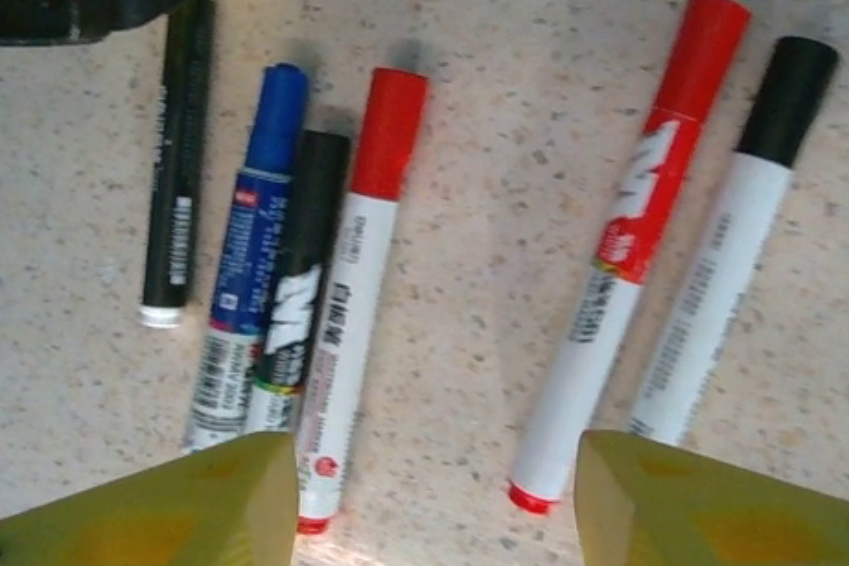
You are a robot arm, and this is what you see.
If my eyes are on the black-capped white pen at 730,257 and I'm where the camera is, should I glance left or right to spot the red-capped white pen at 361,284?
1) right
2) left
2) left
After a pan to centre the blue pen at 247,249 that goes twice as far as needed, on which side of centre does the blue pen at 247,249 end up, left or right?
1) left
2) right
2) right
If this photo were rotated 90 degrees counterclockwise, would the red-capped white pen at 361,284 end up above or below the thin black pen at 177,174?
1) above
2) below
1) above
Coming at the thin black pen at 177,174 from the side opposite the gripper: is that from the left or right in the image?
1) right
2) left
2) left
